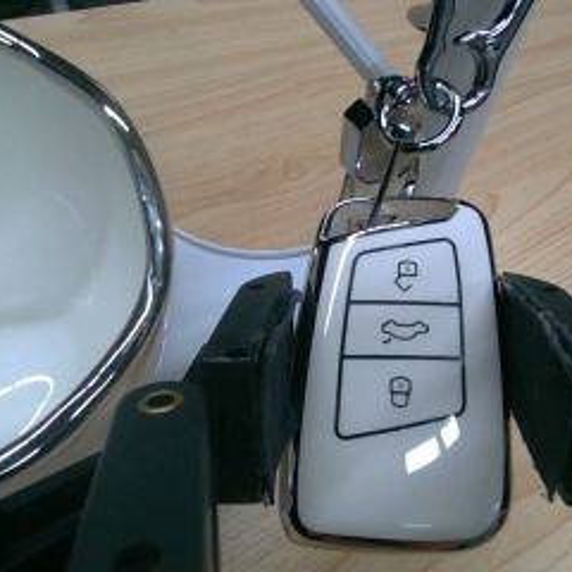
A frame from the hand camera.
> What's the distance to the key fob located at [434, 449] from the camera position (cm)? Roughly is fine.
8 centimetres.
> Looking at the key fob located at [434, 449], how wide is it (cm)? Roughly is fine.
4 centimetres.
